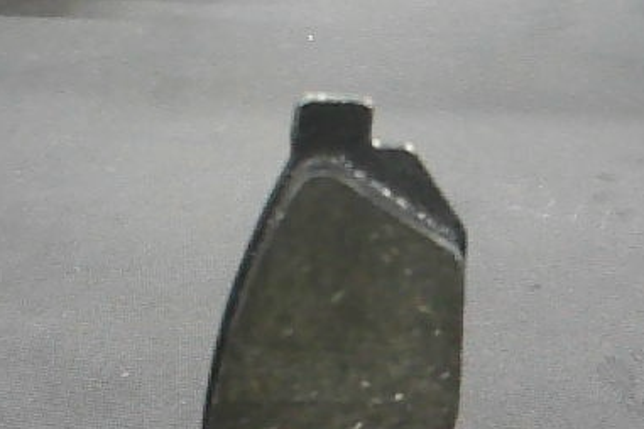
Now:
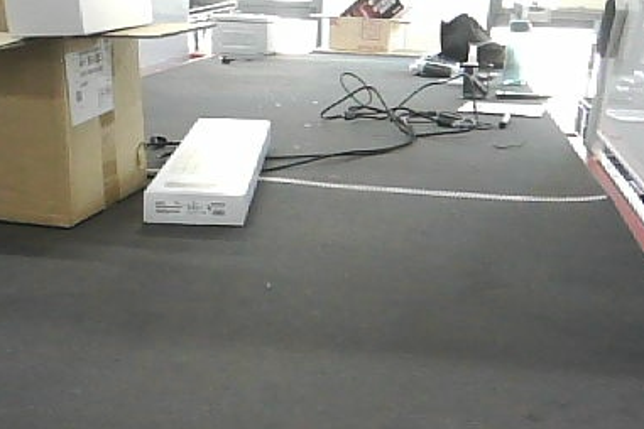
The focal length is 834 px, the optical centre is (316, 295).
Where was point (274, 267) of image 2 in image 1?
[315, 16]
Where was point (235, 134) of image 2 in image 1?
out of view
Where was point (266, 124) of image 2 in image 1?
out of view
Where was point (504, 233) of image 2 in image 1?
out of view
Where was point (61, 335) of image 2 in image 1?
[90, 107]
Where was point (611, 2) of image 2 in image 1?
out of view
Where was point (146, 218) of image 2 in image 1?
out of view
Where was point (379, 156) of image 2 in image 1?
out of view
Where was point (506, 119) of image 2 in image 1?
out of view
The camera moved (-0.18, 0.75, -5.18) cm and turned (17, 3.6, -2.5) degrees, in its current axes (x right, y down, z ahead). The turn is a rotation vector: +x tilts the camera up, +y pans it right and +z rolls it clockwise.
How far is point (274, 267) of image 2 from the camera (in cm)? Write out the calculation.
In image 1: (315, 16)
Lens distortion: small
Corrected for the turn = (315, 16) rotated by (-17, -3.6, 2.5) degrees = (270, 272)
Disparity in y = 272 - 267 = 5 px, too small to triangulate
Depth ~ 100.2 cm
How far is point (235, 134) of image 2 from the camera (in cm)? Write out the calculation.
In image 1: out of view, so can't triangulate
Depth ~ 148.4 cm
